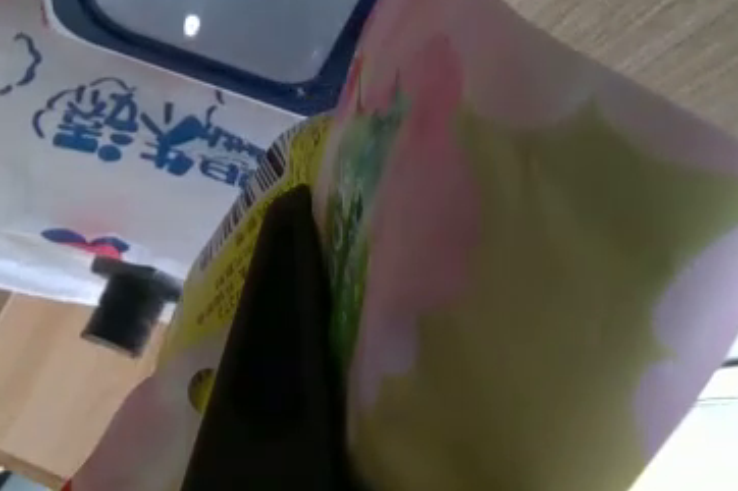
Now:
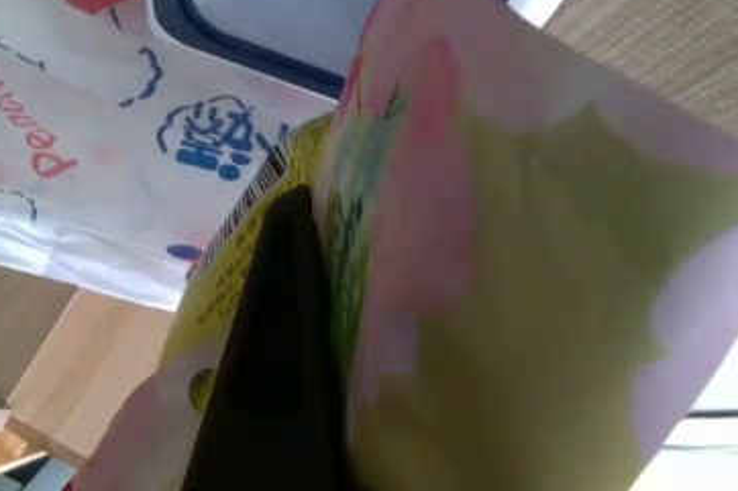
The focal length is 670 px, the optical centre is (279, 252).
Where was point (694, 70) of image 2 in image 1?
[542, 16]
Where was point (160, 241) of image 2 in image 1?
[35, 227]
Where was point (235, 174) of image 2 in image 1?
[115, 155]
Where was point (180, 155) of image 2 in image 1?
[57, 139]
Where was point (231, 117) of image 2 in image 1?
[114, 99]
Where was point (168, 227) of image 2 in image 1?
[46, 212]
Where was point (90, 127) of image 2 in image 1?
out of view
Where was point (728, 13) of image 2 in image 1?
out of view
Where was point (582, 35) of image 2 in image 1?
out of view
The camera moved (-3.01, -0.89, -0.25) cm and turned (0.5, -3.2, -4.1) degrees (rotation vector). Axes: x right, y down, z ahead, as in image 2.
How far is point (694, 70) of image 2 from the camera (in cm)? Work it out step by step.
In image 1: (542, 16)
Lens distortion: small
With the camera's turn undone = (542, 16) rotated by (-0.5, 3.2, 4.1) degrees = (602, 38)
Disparity in x = 602 − 694 = -92 px
Pixels from centre = 602 − 279 = 323 px
Depth = (focal length × move right − pixels from centre × move ahead) / disparity = (670 × (-3.01) − 323 × (-0.25)) / (-92) = (-2016.7 − (-80.75)) / (-92) = -1935.95 / (-92) = 21.0 cm
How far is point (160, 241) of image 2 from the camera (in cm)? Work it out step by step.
In image 1: (35, 227)
Lens distortion: small
With the camera's turn undone = (35, 227) rotated by (-0.5, 3.2, 4.1) degrees = (79, 218)
Disparity in x = 79 − 160 = -81 px
Pixels from centre = 79 − 279 = -200 px
Depth = (focal length × move right − pixels from centre × move ahead) / disparity = (670 × (-3.01) − (-200) × (-0.25)) / (-81) = (-2016.7 − 50) / (-81) = -2066.7 / (-81) = 25.5 cm
